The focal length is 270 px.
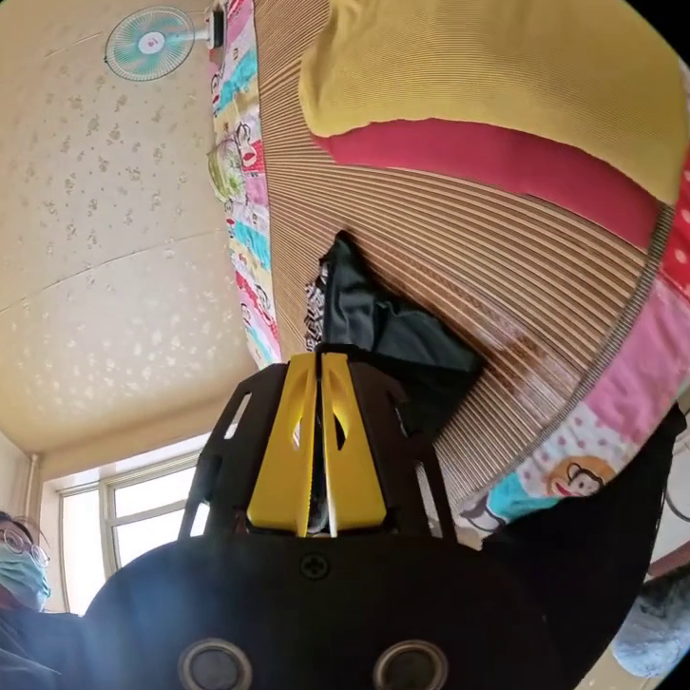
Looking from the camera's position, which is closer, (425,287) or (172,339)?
(425,287)

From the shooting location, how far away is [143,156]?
0.94 meters

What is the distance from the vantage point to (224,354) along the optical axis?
1.92m

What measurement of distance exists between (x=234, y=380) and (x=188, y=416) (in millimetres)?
517

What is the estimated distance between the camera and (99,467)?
1525 millimetres

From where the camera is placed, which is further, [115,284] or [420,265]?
[115,284]

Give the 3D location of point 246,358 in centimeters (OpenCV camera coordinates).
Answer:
(-78.6, 10.5, 204.0)

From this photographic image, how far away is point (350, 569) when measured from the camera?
42mm

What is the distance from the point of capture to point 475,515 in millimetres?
317

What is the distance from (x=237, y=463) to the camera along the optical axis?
67mm

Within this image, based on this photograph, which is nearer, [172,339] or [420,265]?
[420,265]

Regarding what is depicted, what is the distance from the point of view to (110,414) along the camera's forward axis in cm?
162.2

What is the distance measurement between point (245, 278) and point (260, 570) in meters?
1.48

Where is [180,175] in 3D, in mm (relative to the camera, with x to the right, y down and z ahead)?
(-856, -937, 1106)

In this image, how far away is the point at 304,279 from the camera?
0.67 meters

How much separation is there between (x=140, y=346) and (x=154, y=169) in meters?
1.15

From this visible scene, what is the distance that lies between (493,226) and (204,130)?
1.58 meters

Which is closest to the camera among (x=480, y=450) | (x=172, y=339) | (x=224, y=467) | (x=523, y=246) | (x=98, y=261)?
(x=224, y=467)

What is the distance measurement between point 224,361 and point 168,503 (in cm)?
128.6

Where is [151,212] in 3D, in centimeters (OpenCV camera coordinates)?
(-103.7, -75.5, 112.7)

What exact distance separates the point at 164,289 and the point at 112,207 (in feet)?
1.96

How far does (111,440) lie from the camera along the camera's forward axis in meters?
1.71

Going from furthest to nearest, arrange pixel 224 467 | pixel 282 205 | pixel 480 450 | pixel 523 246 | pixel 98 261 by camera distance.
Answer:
pixel 98 261, pixel 282 205, pixel 480 450, pixel 523 246, pixel 224 467
